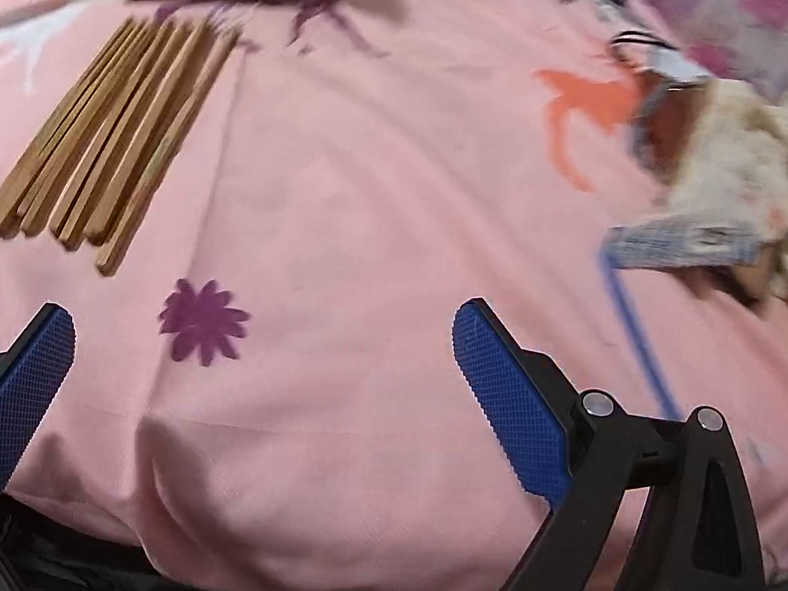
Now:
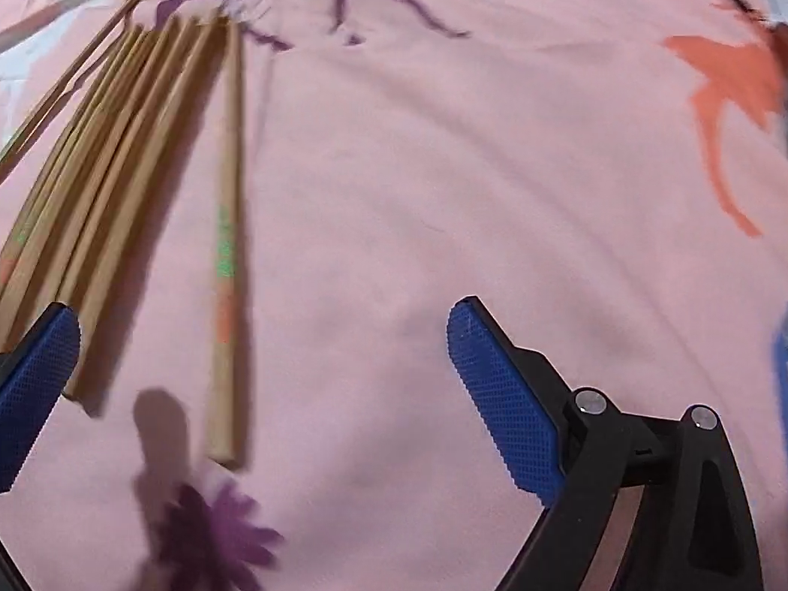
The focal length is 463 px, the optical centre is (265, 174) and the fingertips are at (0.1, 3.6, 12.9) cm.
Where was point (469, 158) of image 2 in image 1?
[377, 123]
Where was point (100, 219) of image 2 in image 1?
[115, 145]
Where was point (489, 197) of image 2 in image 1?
[388, 145]
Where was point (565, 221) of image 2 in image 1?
[438, 164]
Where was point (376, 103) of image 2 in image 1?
[317, 88]
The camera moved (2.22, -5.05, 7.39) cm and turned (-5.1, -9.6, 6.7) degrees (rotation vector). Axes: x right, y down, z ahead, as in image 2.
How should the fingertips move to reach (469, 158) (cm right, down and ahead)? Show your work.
In image 1: (377, 123)
Lens distortion: small
Corrected for the turn = (377, 123) rotated by (5.1, 9.6, -6.7) degrees = (456, 58)
Disparity in y = 58 − 158 = -100 px
Pixels from centre = 58 − 174 = -116 px
Depth = (focal length × move down − pixels from centre × move ahead) / disparity = (463 × (-5.05) − (-116) × 7.39) / (-100) = (-2338.15 − (-857.24)) / (-100) = -1480.91 / (-100) = 14.8 cm
Right of the camera ≈ 7.0 cm
Down from the camera ≈ -0.6 cm
From the fingertips = (right, down, depth) − fingertips = (7.0, -0.6, 14.8) − (0.1, 3.6, 12.9) = (6.9, -4.2, 1.9) cm
Would the fingertips close on that exact spot? no
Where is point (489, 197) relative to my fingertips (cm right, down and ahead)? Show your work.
In image 1: (388, 145)
Lens distortion: noticeable, but triangulation still works here
Corrected for the turn = (388, 145) rotated by (5.1, 9.6, -6.7) degrees = (470, 80)
Disparity in y = 80 − 197 = -117 px
Pixels from centre = 80 − 174 = -94 px
Depth = (focal length × move down − pixels from centre × move ahead) / disparity = (463 × (-5.05) − (-94) × 7.39) / (-117) = (-2338.15 − (-694.66)) / (-117) = -1643.49 / (-117) = 14.0 cm
Right of the camera ≈ 7.4 cm
Down from the camera ≈ 0.7 cm
From the fingertips = (right, down, depth) − fingertips = (7.4, 0.7, 14.0) − (0.1, 3.6, 12.9) = (7.3, -2.9, 1.1) cm
Would the fingertips close on that exact spot? no
